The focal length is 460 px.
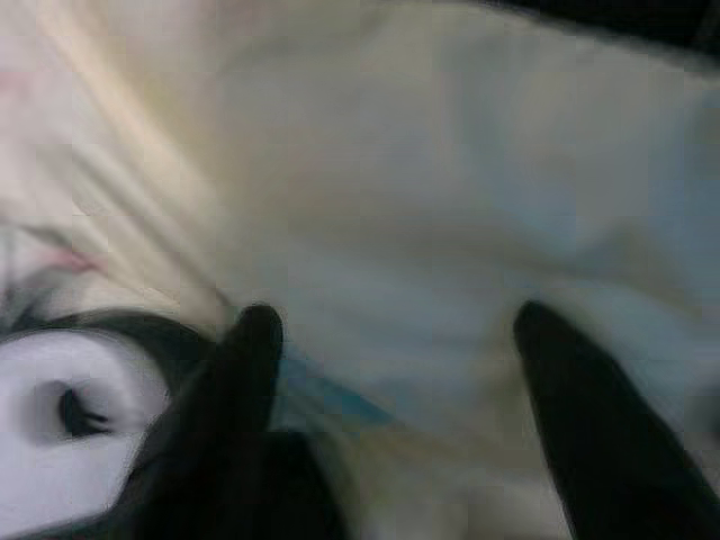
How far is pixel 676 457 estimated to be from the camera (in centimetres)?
6.5

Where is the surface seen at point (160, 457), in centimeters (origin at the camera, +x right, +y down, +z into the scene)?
(-2.9, 2.7, 6.6)

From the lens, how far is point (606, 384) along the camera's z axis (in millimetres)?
77

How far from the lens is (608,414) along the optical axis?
0.074 meters

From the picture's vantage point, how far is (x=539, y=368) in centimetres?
9.1

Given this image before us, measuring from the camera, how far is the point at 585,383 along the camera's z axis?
8.0 cm

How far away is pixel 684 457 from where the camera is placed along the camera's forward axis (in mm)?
65

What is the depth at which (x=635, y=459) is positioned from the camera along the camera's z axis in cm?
6.8

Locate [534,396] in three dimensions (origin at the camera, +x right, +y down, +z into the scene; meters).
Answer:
(0.034, 0.025, 0.092)

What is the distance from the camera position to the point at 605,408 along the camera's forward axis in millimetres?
75

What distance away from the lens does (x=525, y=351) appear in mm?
95

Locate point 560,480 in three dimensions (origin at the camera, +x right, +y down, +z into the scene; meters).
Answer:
(0.034, 0.037, 0.080)
